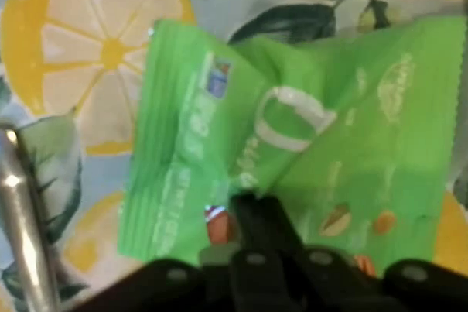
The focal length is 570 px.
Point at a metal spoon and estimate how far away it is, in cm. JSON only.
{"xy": [25, 230], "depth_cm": 22.6}
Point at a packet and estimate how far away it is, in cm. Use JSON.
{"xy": [377, 114], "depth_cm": 16.0}
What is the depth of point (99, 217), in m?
0.226
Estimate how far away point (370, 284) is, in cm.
12.0
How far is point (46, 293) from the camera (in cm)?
23.0
